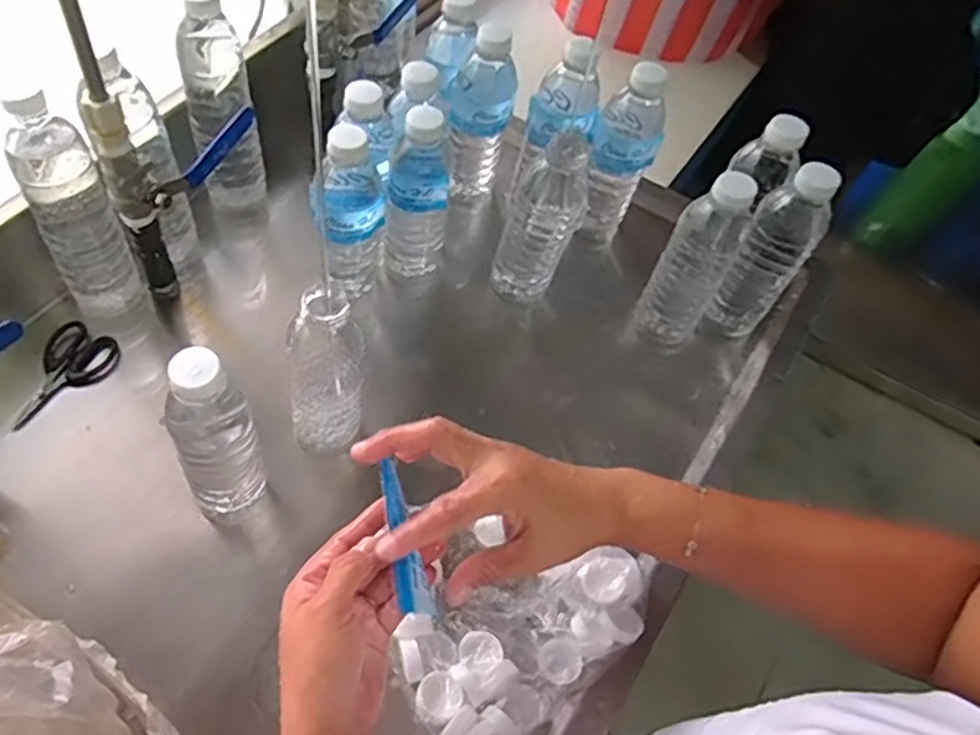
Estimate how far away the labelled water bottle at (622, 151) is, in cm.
68.0
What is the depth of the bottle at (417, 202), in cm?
63.8
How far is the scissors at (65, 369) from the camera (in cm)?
61.3
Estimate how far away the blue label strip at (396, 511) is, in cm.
39.9
